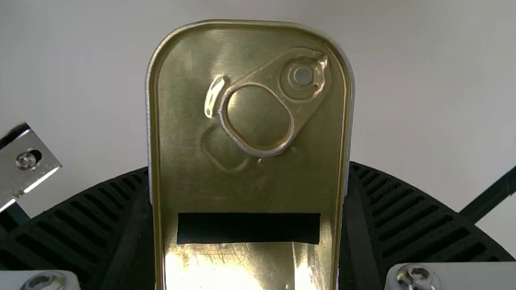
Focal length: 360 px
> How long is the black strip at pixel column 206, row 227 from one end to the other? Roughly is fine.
0.04 metres
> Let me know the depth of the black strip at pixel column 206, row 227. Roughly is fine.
0.10 metres
